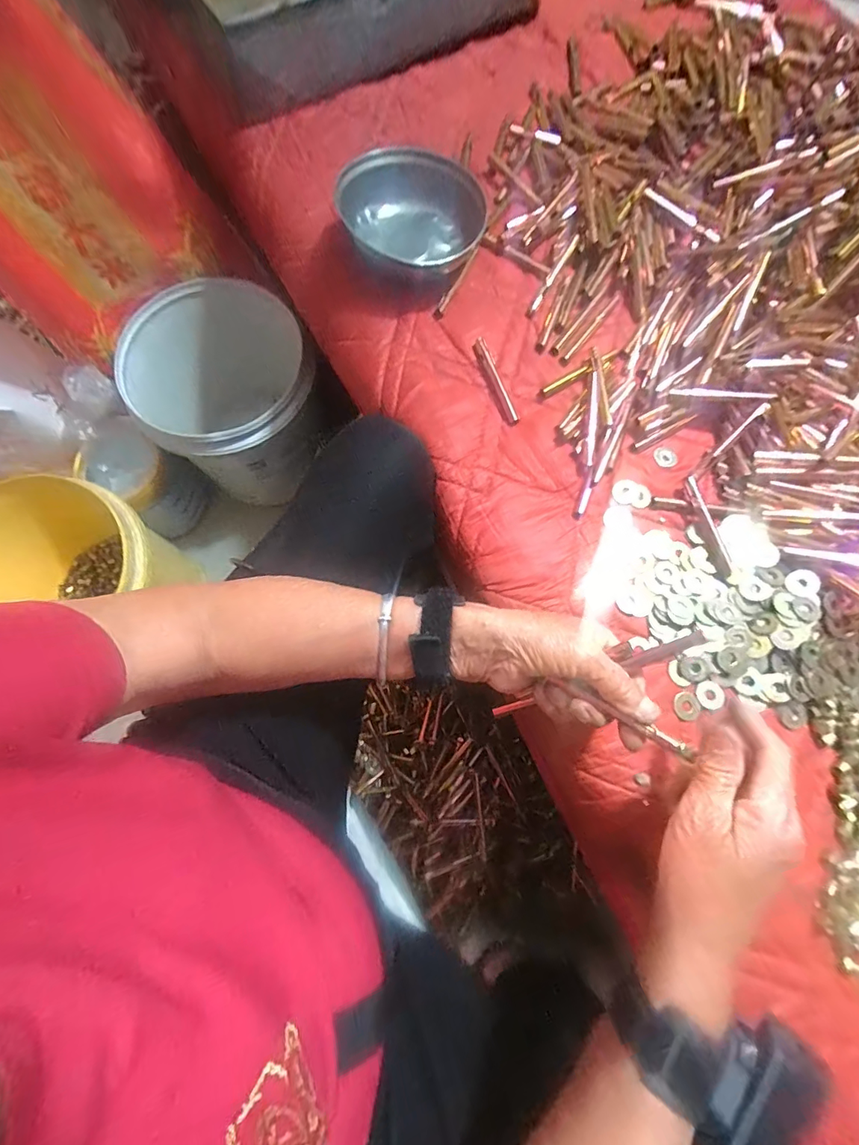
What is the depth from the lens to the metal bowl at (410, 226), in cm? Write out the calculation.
Edge pixels: (338, 177), (478, 247)
Physical span across the line of sight ≈ 15.2 cm
Span in the image = sqrt((478 - 338)^2 + (247 - 177)^2) = 157 px
Focal length ≈ 470 px
Depth = focal length * physical span / span in the image = 470 * 15.2 / 157 = 45.5 cm
